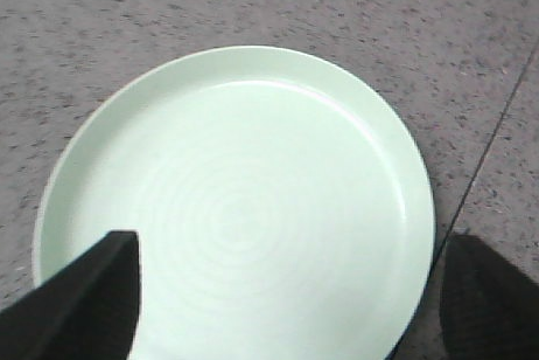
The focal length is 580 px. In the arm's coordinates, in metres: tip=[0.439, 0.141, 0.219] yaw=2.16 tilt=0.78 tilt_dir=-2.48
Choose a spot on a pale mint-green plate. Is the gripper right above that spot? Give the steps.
Pale mint-green plate: at (270, 184)
Where the gripper would land: (310, 331)
Gap right in the picture ≈ -0.022 m
Gap up in the picture ≈ 0.074 m
Picture right, in the arm's axes = (cos(yaw), sin(yaw)) = (cos(2.16), sin(2.16)) = (-0.556, 0.831)
Picture up, in the arm's axes = (-sin(yaw), cos(yaw)) = (-0.831, -0.556)
Move = gap right · picture right + gap up · picture up = -0.022 · (-0.556, 0.831) + 0.074 · (-0.831, -0.556) = (-0.049, -0.059) m
Target = tip + move = (0.439, 0.141) + (-0.049, -0.059) = (0.390, 0.082) m
Length of the move = √((-0.049)² + (-0.059)²) = 0.077 m
Lined up (within 0.02 m)? 0.077 ≥ 0.02, so no
